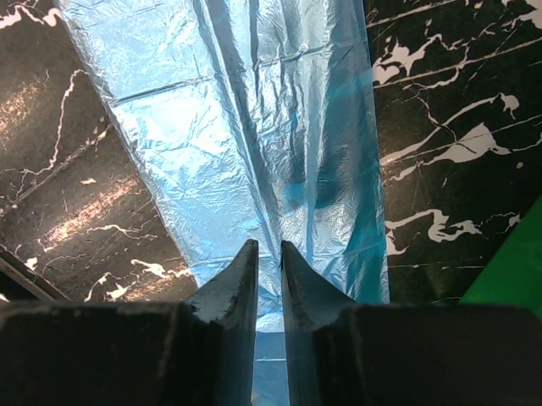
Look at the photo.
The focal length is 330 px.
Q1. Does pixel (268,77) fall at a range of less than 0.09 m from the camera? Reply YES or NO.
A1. NO

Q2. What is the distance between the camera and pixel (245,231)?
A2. 0.174 m

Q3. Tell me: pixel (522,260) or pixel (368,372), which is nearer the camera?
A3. pixel (368,372)

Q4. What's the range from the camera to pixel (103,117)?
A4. 0.150 m

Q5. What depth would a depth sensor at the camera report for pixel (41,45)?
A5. 0.137 m

